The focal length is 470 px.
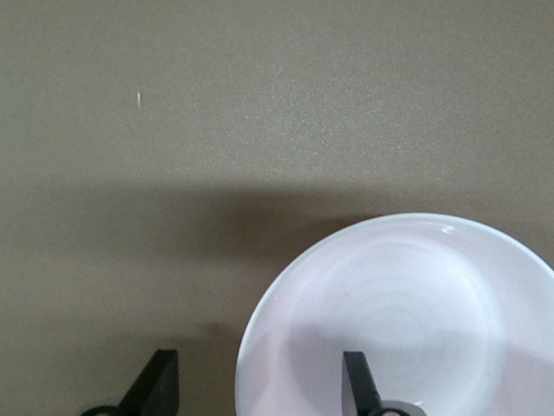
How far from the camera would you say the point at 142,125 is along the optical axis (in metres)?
0.194

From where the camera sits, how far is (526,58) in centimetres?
18.6

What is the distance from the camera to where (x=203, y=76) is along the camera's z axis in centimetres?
19.1

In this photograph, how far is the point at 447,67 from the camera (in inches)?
7.38

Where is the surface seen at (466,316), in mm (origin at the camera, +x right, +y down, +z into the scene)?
(79, 45, 192)

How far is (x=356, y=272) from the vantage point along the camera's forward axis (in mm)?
193

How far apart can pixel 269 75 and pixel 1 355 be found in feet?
0.544

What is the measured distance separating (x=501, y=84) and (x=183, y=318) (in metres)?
0.164

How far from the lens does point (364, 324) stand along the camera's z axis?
19.5cm

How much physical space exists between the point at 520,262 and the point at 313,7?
0.412ft

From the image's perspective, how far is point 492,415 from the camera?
0.617ft

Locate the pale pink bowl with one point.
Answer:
[441, 325]

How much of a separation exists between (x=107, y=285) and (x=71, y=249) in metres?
0.022

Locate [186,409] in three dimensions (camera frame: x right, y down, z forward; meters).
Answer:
(-0.039, 0.087, 0.203)

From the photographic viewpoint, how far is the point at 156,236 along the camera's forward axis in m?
0.197
